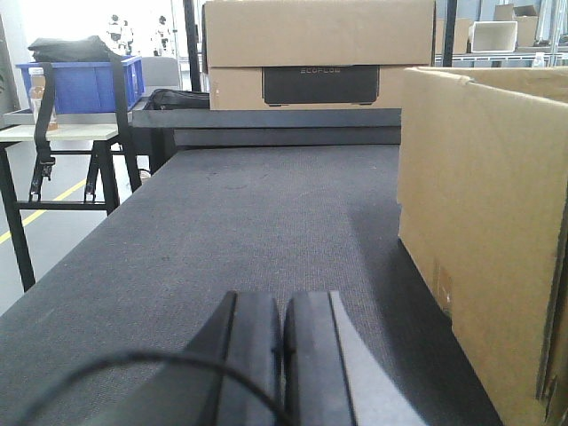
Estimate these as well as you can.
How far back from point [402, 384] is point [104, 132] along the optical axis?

Around 102.3 centimetres.

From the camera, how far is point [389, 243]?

Around 52.7 centimetres.

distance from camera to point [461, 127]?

Around 31.2 centimetres.

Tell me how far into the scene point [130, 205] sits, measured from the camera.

Around 68.5 centimetres.

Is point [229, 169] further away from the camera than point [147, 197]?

Yes.

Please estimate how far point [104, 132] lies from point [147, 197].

Around 71.7 centimetres.

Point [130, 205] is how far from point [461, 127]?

Around 51.9 centimetres.

